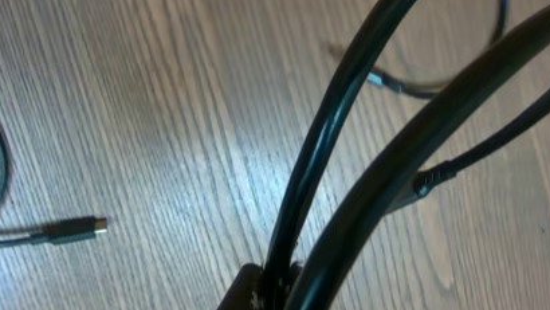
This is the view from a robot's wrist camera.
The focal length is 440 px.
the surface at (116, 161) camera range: 10 in
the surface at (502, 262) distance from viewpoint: 13 in
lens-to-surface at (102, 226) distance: 10 in
